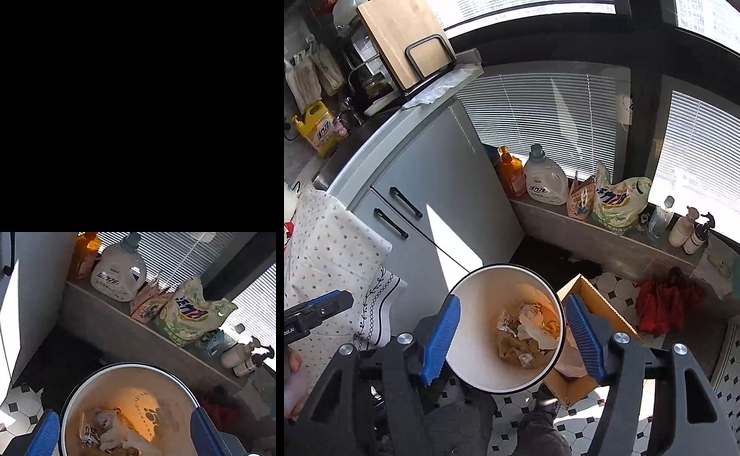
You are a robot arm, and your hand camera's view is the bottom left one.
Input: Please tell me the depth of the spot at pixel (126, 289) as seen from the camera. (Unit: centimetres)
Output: 79.9 cm
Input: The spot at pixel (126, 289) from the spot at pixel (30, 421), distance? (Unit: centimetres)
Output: 65.0 cm
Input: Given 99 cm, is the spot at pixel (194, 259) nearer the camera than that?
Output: yes
